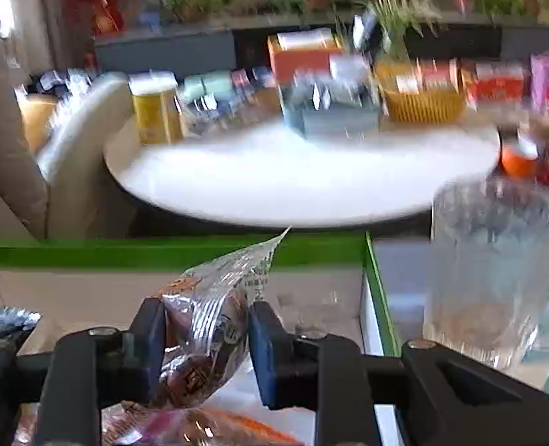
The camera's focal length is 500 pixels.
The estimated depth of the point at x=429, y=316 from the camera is 0.30 m.
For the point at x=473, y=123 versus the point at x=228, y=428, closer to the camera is the point at x=228, y=428.
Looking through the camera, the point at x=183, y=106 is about 0.95 m away.
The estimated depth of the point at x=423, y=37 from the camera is 2.22 m.
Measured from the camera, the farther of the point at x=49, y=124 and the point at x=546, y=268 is the point at x=49, y=124.
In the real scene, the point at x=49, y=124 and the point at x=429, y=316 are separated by 0.98 m, point to point.
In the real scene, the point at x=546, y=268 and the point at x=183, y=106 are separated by 0.82 m, point to point.
